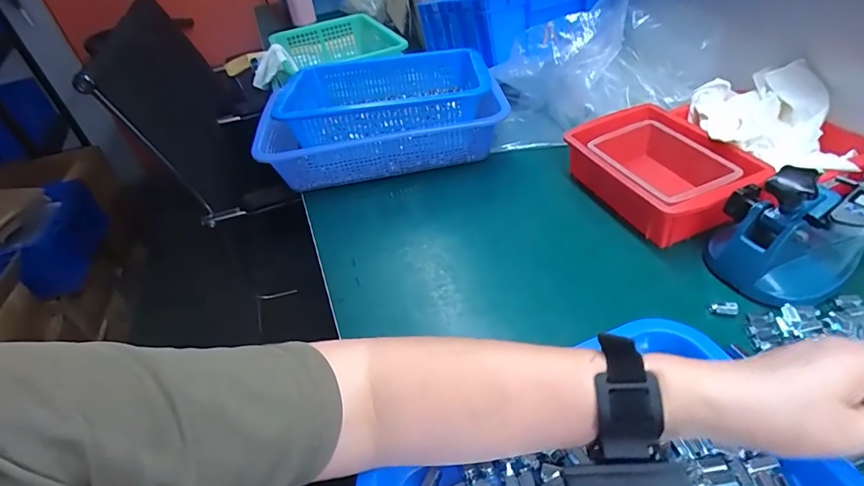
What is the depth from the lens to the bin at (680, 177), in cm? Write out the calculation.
Opposite edges: (601, 116), (727, 220)
Physical span across the view ≈ 20.1 cm
Apparent span = √((727 - 601)² + (220 - 116)²) = 163 px
Focal length ≈ 460 px
Distance from the camera = focal length × physical span / apparent span = 460 × 20.1 / 163 = 56.7 cm
